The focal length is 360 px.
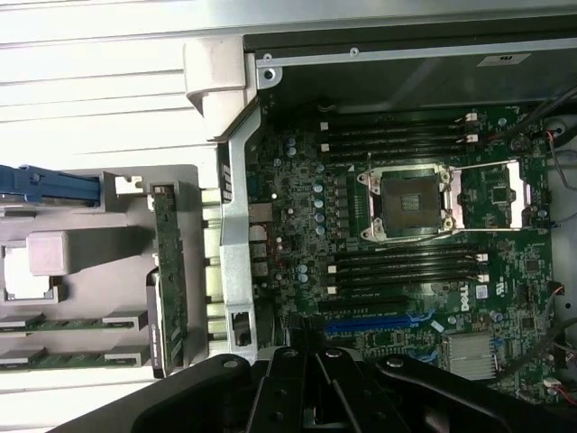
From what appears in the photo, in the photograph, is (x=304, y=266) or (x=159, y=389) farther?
(x=304, y=266)

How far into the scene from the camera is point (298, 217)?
353 millimetres

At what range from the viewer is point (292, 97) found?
0.285m

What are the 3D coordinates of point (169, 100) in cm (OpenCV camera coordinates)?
(-12.4, -12.6, 37.0)

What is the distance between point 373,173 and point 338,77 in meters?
0.138

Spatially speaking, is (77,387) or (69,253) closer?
(69,253)

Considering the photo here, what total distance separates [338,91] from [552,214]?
0.858 ft

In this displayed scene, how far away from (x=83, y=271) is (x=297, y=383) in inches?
13.64

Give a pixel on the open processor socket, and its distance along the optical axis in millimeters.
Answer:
(409,203), 352 millimeters

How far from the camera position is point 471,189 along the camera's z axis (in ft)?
1.165

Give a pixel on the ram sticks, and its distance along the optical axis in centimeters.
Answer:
[72, 323], 35.3 centimeters

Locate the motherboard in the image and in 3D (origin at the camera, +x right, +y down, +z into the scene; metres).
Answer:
(297,181), at (0.010, -0.039, 0.352)

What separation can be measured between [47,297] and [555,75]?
1.641 feet

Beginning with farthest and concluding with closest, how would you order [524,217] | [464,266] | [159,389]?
[464,266] > [524,217] > [159,389]

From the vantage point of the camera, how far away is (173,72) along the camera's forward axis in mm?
370

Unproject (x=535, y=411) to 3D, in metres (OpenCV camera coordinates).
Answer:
(0.056, 0.043, 0.079)

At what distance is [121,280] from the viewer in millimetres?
363

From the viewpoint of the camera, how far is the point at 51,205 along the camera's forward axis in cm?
28.1

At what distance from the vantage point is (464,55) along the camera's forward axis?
8.87 inches

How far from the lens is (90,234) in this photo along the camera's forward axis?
0.260m
